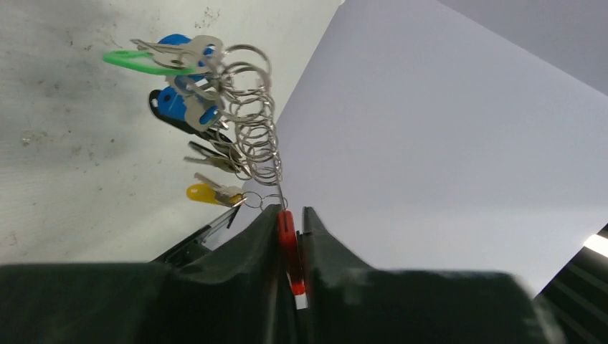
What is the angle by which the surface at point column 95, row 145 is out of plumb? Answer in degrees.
90°
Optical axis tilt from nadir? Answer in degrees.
88°
